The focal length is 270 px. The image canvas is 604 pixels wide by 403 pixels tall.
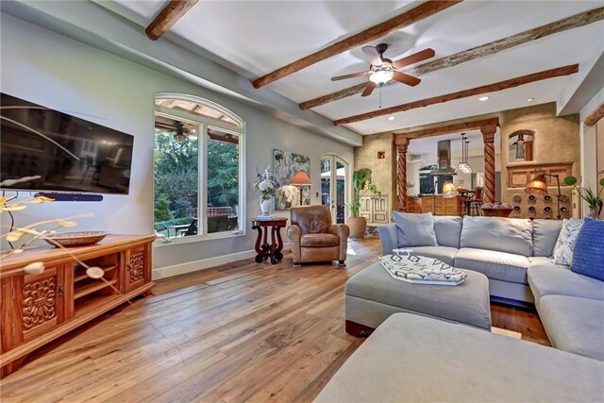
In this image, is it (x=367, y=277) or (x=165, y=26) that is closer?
(x=367, y=277)

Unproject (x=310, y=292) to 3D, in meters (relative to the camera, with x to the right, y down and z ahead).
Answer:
(0.09, 1.03, 3.06)

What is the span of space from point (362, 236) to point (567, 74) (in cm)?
486

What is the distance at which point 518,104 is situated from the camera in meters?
5.52

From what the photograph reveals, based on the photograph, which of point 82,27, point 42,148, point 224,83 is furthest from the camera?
point 224,83

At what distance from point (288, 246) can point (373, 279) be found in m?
3.55

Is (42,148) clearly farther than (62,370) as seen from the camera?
Yes

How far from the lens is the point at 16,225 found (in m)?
2.39

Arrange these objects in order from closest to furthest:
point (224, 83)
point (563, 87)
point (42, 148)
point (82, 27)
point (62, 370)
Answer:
1. point (62, 370)
2. point (42, 148)
3. point (82, 27)
4. point (224, 83)
5. point (563, 87)

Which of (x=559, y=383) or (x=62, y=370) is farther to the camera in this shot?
(x=62, y=370)

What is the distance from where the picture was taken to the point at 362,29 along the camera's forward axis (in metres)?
3.06

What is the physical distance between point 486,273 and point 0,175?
4146 mm

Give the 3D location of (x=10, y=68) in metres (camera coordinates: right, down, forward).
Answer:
(-2.60, -1.19, 2.39)

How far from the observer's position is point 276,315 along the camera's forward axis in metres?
2.45

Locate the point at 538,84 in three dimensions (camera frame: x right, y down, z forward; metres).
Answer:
(4.06, -2.01, 4.60)

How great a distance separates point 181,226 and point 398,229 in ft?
10.0

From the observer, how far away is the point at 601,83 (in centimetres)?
394

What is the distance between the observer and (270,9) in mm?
2727

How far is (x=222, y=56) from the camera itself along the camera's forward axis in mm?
3629

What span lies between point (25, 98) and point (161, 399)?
290cm

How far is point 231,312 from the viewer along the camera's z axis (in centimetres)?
251

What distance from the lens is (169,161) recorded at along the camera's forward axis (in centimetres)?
378

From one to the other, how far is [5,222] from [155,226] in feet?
4.68
